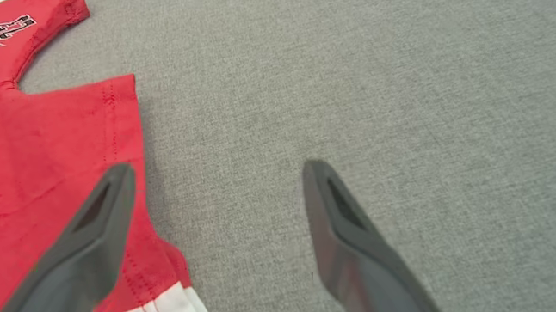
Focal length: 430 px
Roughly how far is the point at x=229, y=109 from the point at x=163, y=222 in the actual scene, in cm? Approximately 6.8 cm
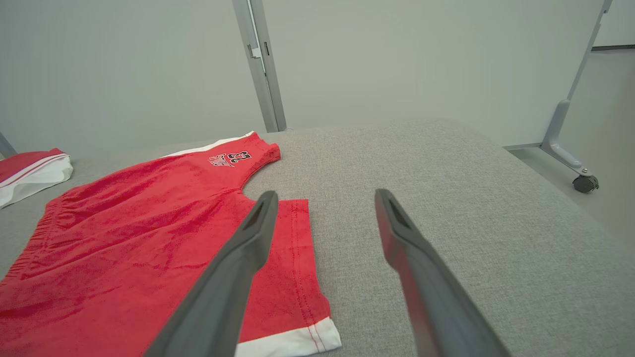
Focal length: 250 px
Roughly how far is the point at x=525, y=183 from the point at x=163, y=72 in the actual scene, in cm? Approximately 85.0 cm
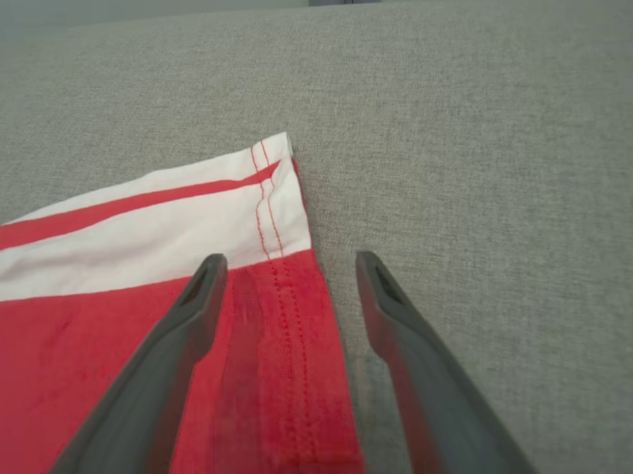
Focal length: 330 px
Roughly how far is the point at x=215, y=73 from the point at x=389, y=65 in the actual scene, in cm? Approximately 8.4 cm
